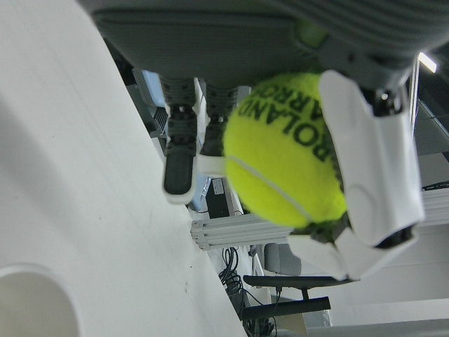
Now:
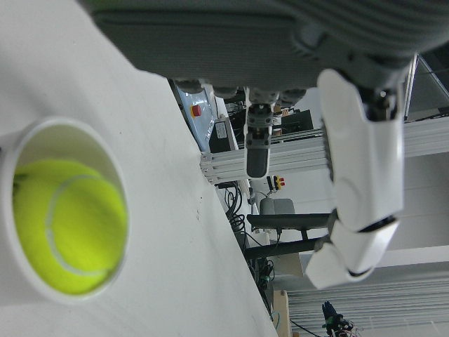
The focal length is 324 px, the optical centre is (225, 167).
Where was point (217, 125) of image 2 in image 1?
[214, 181]
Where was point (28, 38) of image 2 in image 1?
[2, 144]
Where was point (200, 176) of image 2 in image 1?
[190, 244]
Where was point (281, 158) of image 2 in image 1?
[273, 227]
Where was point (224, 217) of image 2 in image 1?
[218, 283]
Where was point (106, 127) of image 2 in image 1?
[84, 215]
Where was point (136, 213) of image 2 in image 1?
[112, 301]
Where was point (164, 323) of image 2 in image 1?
out of view
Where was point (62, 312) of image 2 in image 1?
out of view
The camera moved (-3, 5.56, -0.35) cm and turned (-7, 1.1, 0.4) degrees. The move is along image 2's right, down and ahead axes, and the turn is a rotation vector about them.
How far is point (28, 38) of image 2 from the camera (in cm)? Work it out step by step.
Match in image 1: (2, 144)
Lens distortion: small
Without the rotation = (2, 144) rotated by (7, -1.1, -0.4) degrees = (-11, 105)
Disparity in y = 105 - 38 = 67 px
Pixels from centre = 105 - 167 = -62 px
Depth = (focal length * move down - pixels from centre * move ahead) / disparity = (324 * 5.56 - (-62) * (-0.35)) / 67 = (1801.44 - 21.7) / 67 = 1779.74 / 67 = 26.6 cm
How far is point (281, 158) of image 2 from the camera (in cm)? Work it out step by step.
Match in image 1: (273, 227)
Lens distortion: small
Without the rotation = (273, 227) rotated by (7, -1.1, -0.4) degrees = (266, 186)
Disparity in y = 186 - 158 = 28 px
Pixels from centre = 186 - 167 = 19 px
Depth = (focal length * move down - pixels from centre * move ahead) / disparity = (324 * 5.56 - 19 * (-0.35)) / 28 = (1801.44 - (-6.65)) / 28 = 1808.09 / 28 = 64.6 cm
